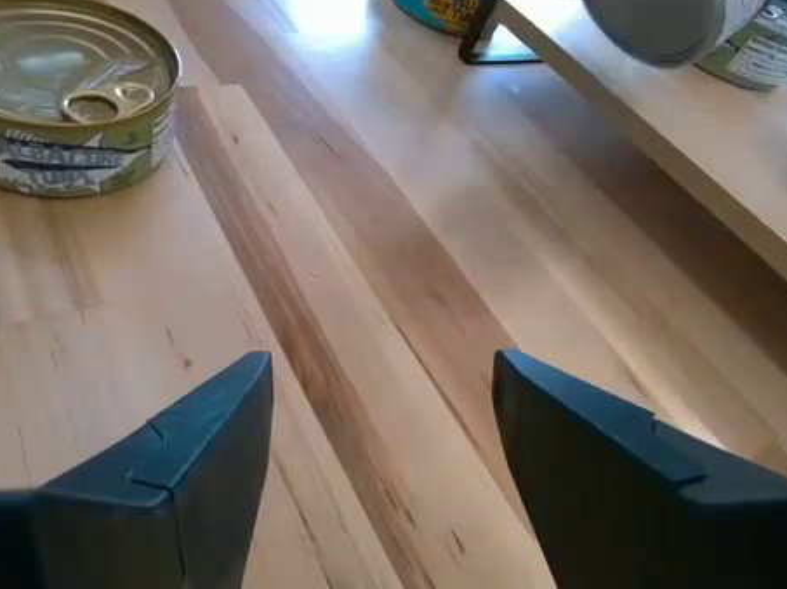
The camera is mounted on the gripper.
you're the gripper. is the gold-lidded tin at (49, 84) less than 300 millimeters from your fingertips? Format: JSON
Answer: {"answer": true}
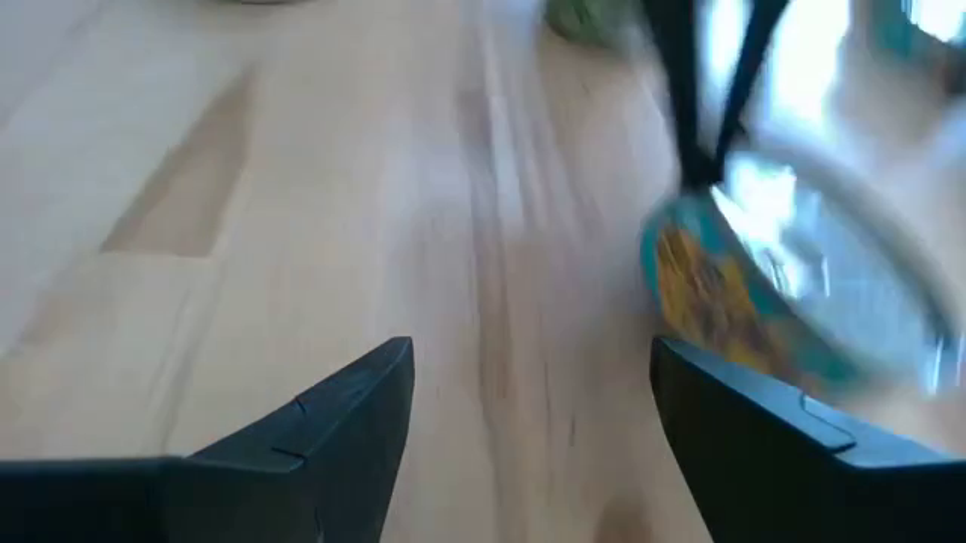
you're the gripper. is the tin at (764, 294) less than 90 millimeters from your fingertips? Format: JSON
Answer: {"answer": true}
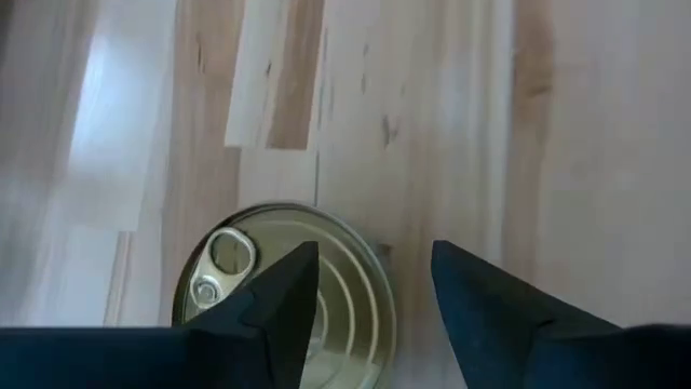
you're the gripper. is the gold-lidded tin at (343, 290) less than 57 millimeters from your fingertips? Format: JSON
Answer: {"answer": true}
